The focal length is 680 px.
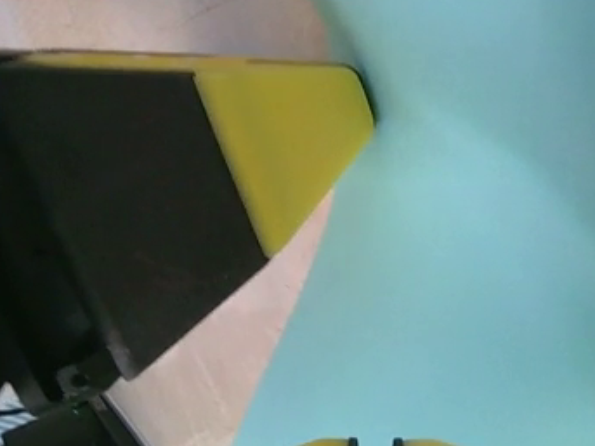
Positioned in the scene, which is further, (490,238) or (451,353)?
(451,353)

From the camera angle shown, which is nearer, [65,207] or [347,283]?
[65,207]

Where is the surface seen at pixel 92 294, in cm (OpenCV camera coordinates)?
(-3.5, 1.2, 12.3)

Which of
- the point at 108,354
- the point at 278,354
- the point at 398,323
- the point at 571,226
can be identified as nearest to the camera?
the point at 571,226

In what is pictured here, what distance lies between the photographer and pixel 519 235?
11.9 cm

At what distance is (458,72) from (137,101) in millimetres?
56

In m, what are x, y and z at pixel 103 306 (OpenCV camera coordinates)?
(-0.034, 0.015, 0.124)

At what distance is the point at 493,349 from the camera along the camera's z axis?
5.26 inches

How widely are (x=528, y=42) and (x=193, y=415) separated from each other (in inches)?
10.57

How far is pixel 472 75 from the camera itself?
11.7cm

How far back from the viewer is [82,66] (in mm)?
112

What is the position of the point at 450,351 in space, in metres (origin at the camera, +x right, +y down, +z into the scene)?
(0.033, 0.028, 0.146)

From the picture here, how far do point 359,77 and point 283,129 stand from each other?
1.15 inches

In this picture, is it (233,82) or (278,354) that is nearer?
(233,82)

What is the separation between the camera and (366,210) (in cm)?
15.7

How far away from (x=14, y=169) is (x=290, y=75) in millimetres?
50

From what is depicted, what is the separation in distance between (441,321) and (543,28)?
2.68 inches

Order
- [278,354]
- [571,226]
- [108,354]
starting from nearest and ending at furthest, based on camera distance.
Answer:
[571,226], [108,354], [278,354]

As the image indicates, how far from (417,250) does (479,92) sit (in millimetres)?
41

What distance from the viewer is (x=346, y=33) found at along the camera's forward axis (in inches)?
5.73

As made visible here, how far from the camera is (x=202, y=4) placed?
0.654 feet

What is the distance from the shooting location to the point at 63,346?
13.2cm

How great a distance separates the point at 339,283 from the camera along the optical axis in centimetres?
17.8
